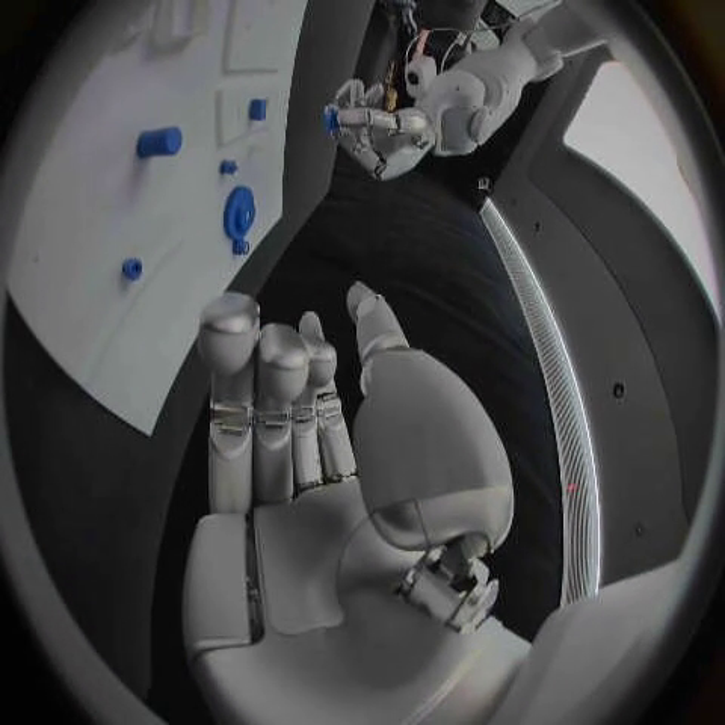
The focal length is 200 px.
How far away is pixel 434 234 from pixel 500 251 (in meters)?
1.605

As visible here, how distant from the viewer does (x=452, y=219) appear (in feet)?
6.393

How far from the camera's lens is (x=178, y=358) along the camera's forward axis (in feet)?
0.639

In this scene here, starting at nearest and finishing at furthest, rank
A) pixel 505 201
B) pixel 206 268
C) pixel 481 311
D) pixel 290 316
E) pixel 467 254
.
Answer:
1. pixel 206 268
2. pixel 290 316
3. pixel 481 311
4. pixel 467 254
5. pixel 505 201

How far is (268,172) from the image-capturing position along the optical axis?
258mm

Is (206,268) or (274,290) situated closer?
(206,268)

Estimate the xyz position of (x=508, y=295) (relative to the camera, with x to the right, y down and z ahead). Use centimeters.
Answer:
(161.5, -56.4, 177.2)

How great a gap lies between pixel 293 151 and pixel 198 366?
35.9 cm

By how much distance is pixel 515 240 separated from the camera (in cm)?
202.3

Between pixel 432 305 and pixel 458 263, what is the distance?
0.693 metres

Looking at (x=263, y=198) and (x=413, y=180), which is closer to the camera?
(x=263, y=198)

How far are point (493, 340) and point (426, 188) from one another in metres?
1.810

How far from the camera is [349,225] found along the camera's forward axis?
3.722ft

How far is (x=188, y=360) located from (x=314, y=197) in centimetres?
52.8

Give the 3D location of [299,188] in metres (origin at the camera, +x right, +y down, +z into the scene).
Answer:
(-0.137, -0.333, 0.410)

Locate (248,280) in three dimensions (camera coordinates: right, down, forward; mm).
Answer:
(-206, -123, 343)

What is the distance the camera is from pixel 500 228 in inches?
91.98

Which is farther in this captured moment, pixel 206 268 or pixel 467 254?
pixel 467 254

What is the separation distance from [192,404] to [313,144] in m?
0.506

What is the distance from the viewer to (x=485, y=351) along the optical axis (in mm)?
1168

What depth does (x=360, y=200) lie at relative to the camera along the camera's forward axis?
1326mm

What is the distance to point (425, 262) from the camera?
1286 millimetres

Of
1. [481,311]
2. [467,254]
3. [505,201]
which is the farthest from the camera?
[505,201]
